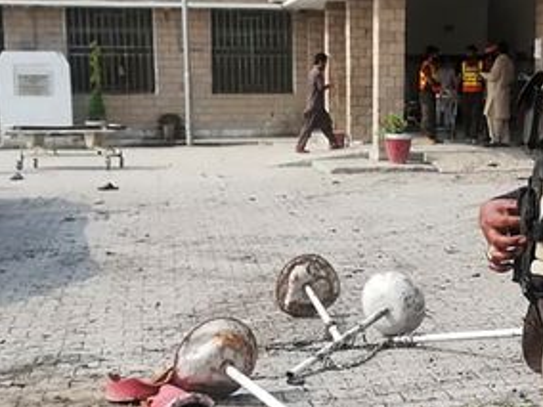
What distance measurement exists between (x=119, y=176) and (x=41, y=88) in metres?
6.59

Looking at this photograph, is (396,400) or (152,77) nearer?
(396,400)

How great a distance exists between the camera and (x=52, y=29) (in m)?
22.6

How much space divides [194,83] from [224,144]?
1.90m

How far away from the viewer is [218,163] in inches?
679

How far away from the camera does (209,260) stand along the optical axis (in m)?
8.46

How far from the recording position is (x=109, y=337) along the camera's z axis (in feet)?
20.4

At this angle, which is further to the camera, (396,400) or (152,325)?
(152,325)

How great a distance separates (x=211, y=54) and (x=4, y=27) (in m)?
4.45

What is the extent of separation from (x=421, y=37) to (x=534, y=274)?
21442mm

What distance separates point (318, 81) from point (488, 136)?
3.69m

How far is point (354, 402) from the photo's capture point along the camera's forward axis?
474cm

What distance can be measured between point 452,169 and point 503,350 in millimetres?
9432

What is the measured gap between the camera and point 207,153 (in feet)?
63.3

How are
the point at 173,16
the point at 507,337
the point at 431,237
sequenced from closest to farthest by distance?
1. the point at 507,337
2. the point at 431,237
3. the point at 173,16

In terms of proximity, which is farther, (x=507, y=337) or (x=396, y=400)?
(x=507, y=337)

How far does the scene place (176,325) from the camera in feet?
21.0

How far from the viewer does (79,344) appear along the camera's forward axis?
239 inches

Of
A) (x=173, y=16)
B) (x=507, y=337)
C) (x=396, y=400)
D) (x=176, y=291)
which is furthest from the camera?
(x=173, y=16)

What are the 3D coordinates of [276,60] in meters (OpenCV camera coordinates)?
(0.15, -3.36, 23.00)

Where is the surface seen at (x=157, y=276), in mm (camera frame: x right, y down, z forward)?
(-882, 580, 7905)

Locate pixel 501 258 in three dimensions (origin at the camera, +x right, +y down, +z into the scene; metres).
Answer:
(0.51, 0.12, 2.08)

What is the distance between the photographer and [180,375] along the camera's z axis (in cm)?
478
